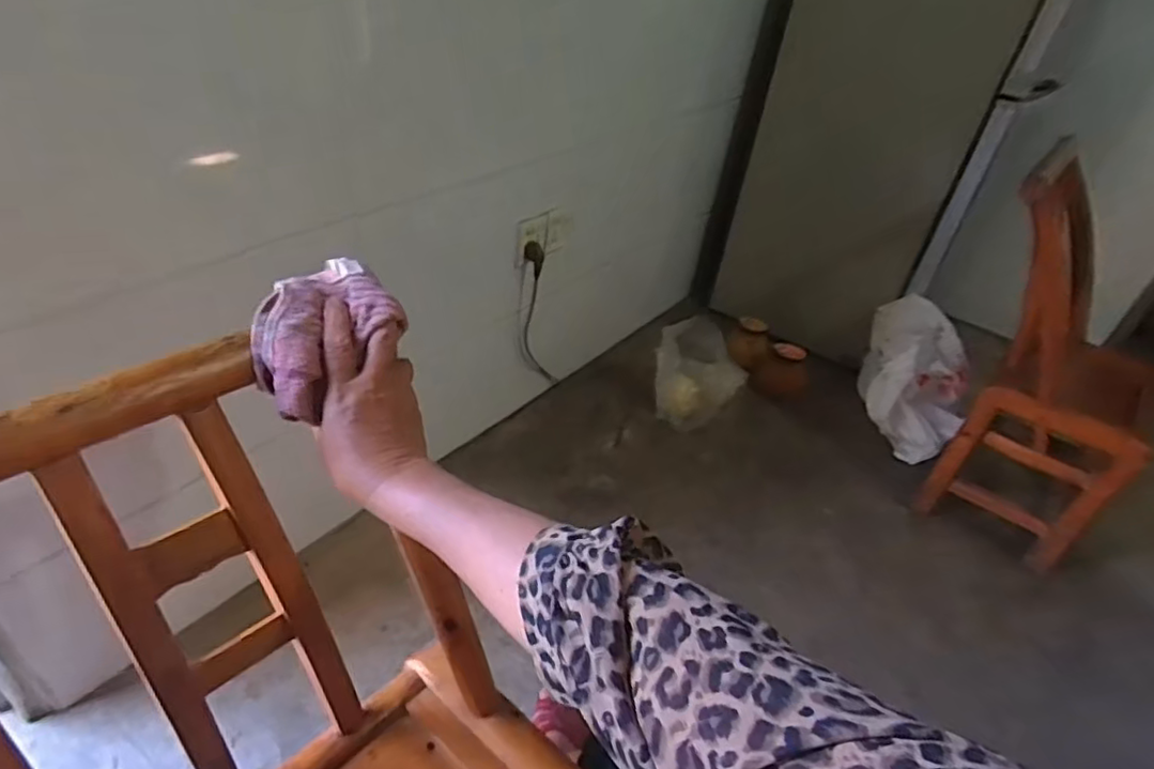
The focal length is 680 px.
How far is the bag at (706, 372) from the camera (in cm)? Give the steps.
Opposite edges: (699, 315), (699, 426)
Physical span ≈ 25.5 cm
Span in the image = 426 − 315 = 111 px
Distance from the camera = focal length × physical span / span in the image = 680 × 25.5 / 111 = 156.2 cm
